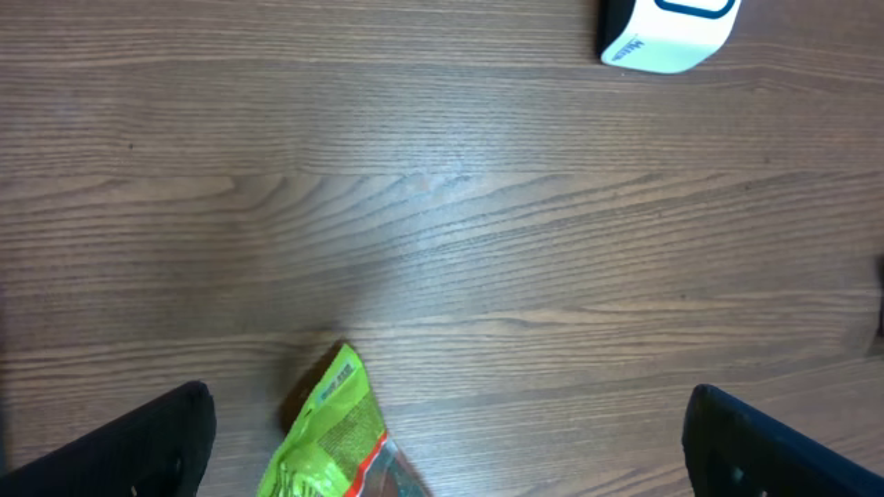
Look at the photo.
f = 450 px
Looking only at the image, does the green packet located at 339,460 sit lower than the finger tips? Yes.
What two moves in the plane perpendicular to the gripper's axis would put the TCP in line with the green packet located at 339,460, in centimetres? Left: 7.2 cm and down: 19.3 cm.
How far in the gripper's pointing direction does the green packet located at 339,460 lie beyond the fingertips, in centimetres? Approximately 14.1 cm.
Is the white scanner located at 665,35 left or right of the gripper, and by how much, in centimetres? Right: 17.2 cm.
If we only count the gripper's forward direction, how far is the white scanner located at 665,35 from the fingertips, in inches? Approximately 12.4 in.
